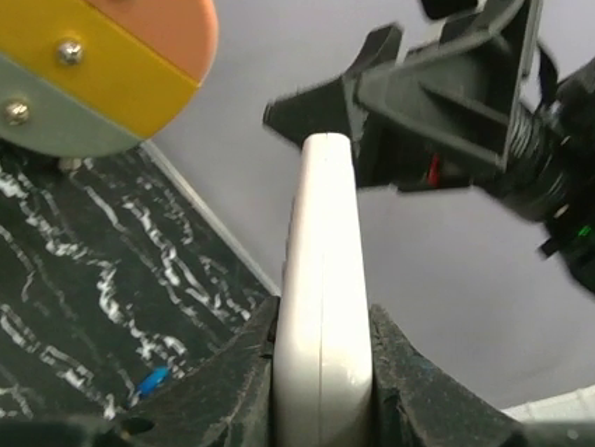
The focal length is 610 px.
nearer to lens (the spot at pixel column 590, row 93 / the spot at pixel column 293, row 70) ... The spot at pixel column 590, row 93
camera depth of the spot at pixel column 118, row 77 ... 21 inches
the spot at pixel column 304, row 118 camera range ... 12 inches
